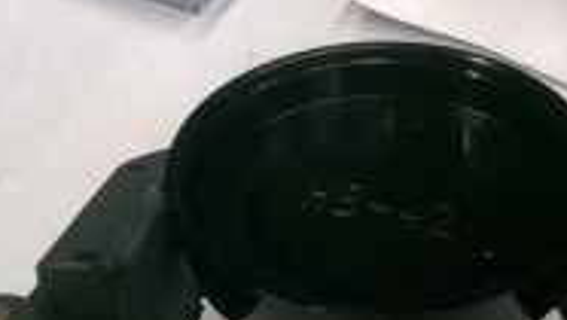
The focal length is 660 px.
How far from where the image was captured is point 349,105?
93 millimetres

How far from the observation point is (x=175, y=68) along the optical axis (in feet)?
0.630

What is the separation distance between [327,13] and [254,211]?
11.4 centimetres

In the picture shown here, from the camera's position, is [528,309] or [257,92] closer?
[528,309]

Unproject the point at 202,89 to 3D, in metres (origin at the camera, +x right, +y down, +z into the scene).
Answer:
(-0.021, -0.019, 0.185)

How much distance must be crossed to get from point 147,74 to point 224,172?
110mm

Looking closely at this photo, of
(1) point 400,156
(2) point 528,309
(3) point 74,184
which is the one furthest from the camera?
(3) point 74,184

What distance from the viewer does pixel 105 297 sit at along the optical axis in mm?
68

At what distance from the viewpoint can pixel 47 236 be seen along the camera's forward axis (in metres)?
0.169

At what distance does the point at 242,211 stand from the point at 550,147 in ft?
0.133

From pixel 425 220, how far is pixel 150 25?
0.466ft

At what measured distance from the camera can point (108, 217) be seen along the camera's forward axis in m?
0.077

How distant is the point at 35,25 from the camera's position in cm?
21.7

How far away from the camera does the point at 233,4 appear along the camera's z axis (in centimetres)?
20.2

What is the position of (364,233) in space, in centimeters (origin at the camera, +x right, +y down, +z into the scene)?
(1.0, 0.9, 8.4)

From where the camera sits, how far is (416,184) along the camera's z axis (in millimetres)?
87

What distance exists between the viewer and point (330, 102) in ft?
0.305

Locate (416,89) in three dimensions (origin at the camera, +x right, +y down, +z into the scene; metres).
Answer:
(0.018, -0.010, 0.092)

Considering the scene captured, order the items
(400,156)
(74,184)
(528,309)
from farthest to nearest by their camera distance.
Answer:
1. (74,184)
2. (400,156)
3. (528,309)

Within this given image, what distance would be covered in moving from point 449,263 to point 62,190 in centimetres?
12.5

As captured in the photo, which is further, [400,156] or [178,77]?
[178,77]
